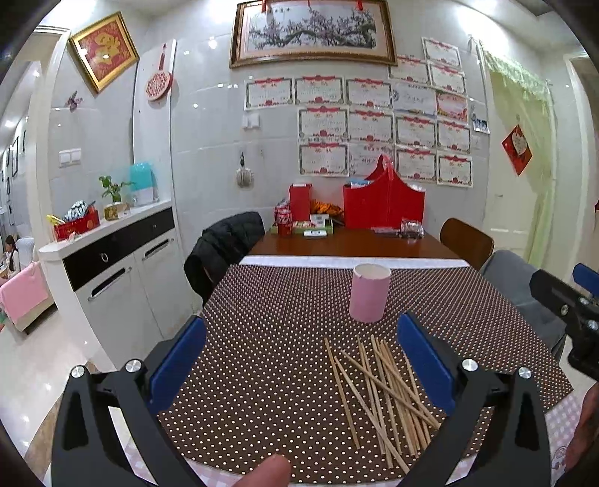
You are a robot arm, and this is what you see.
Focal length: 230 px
**How far back from the lens is point (x=458, y=305)? Give it in centimetres. A rough figure will do. Say it as you would aloud.**
forty-eight centimetres

**How far is point (x=458, y=305) away from point (x=118, y=284)? Give it in centimetres. A rough figure will do. Say it as you would aloud.**
one hundred thirty-four centimetres

**What's the depth to point (x=118, y=284)? Give it in centimetres. A rough figure will do. Say it as you would aloud.**
eighty-five centimetres

**If I'm looking through this camera, how far away is point (x=481, y=300)? Give it in centimetres. A rough figure will do. Say it as you would aloud.**
forty-eight centimetres

**Is the distance from the camera to point (x=203, y=127) smaller than the distance from the camera to point (x=117, y=224)? Return a boolean.**
false

**So how far away from us is point (x=385, y=205) in this picture? Give it in centimetres. A rough figure will do. Say it as you would aloud.**
one hundred five centimetres

